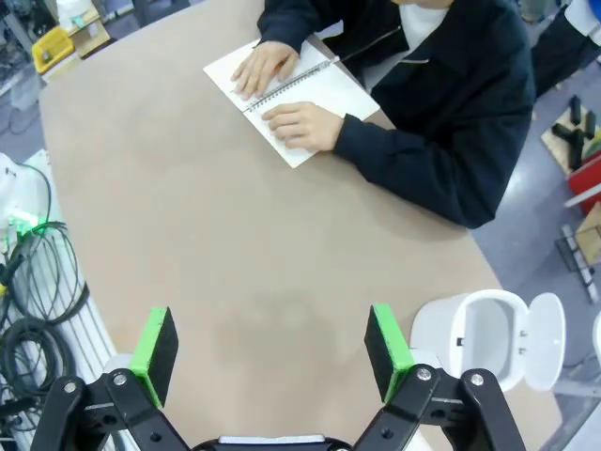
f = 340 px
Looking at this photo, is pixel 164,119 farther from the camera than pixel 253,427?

yep

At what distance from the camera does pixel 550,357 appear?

about 11.1 inches

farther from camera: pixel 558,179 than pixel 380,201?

yep

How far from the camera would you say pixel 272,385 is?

about 18.1 inches

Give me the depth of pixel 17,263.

about 22.6 inches

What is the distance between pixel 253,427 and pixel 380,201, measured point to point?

about 15.9 inches

